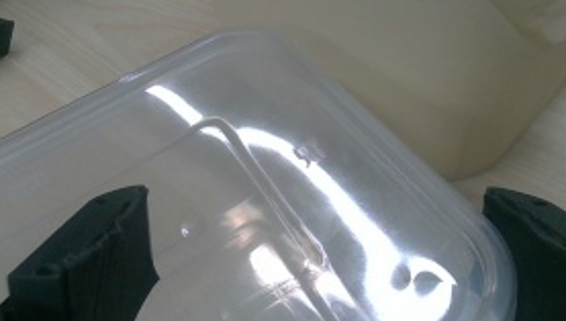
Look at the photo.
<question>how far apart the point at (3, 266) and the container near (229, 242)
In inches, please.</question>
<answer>4.0 in</answer>
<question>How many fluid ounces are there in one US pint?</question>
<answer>16 US fluid ounces</answer>
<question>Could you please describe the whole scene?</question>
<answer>A clear plastic item with a rounded corner and a raised rim fills much of the view, and bright reflections appear on its surface. Behind it are a pale yellowish object and a light surface with a wood-grain pattern. Dark gripper fingers are visible at the lower left and at the right edge.</answer>
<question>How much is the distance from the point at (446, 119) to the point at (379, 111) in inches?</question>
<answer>1.0 in</answer>
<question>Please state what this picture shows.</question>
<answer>The picture shows a close view of a clear plastic lid or container on a light wood-grain surface, with dark gripper fingers at the edges and a pale yellowish object behind it.</answer>
